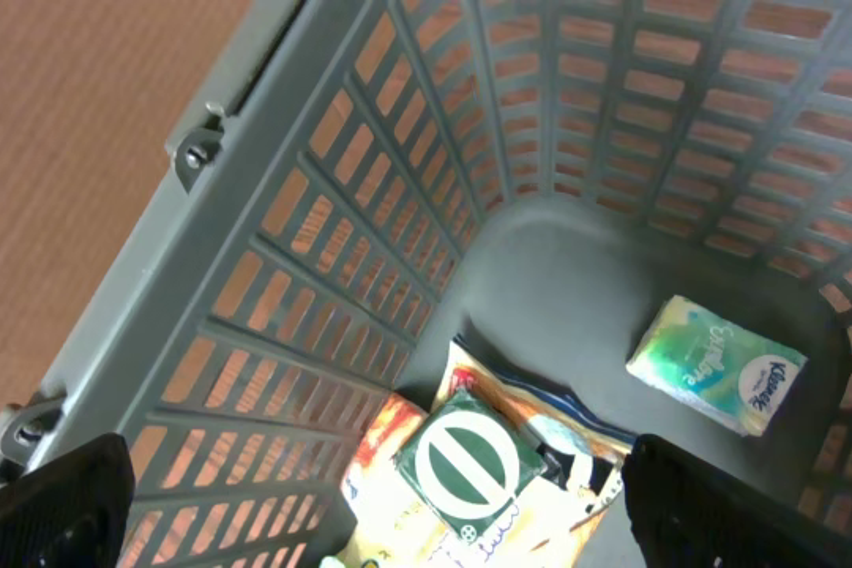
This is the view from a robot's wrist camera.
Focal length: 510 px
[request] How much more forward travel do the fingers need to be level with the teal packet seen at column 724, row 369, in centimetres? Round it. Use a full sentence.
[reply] Ignoring sideways offset, the teal packet seen at column 724, row 369 is ahead of the fingertips along the gripper's pointing direction by 16 centimetres.
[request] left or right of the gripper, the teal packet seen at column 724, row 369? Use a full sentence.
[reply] In the photo, the teal packet seen at column 724, row 369 is found to the right of the gripper.
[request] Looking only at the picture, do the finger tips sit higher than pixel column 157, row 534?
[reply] Yes.
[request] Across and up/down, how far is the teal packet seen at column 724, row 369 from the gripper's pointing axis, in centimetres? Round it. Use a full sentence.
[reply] In gripper coordinates, pointing the fingers straight at the teal packet seen at column 724, row 369 calls for a shift of 20 centimetres to the right and 10 centimetres down.
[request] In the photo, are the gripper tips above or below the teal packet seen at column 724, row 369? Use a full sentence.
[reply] In the photo, the gripper tips are below the teal packet seen at column 724, row 369.
